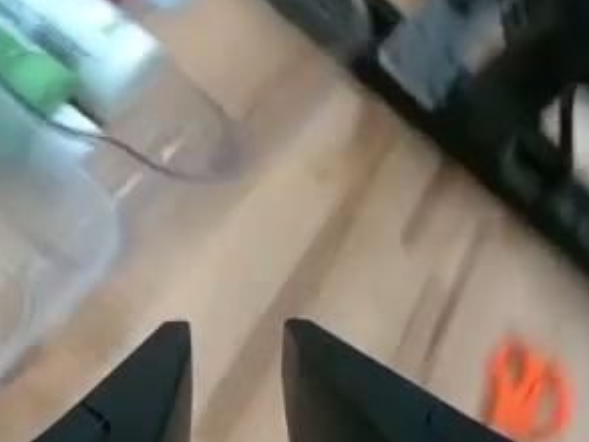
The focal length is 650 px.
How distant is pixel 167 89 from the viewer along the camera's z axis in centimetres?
37.5

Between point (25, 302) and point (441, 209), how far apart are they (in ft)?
0.92

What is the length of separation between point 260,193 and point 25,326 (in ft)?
0.52

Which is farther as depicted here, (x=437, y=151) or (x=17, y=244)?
(x=437, y=151)

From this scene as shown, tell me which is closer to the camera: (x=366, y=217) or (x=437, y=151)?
(x=366, y=217)

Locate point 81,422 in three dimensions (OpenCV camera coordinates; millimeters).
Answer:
(-23, 22, 66)

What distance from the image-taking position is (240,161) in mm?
380

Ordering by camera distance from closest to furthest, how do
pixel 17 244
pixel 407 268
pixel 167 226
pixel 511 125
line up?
1. pixel 17 244
2. pixel 167 226
3. pixel 407 268
4. pixel 511 125

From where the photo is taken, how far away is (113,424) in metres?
0.07

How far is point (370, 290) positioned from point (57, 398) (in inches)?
7.54

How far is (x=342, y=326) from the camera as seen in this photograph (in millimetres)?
361

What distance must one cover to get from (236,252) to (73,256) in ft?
0.29

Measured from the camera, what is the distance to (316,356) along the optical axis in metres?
0.09

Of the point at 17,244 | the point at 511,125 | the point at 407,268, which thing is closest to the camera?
the point at 17,244

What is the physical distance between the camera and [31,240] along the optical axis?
0.28m

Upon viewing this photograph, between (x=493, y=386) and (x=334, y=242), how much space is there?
123 millimetres

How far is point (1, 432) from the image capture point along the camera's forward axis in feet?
0.80

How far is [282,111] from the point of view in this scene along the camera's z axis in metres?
0.42

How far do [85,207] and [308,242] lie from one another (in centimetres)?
13.5

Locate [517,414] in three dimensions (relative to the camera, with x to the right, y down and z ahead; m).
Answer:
(0.124, 0.110, 0.392)

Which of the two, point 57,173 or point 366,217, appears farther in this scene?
point 366,217

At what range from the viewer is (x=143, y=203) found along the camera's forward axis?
1.082ft

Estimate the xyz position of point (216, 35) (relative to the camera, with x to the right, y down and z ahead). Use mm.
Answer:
(-51, -119, 418)
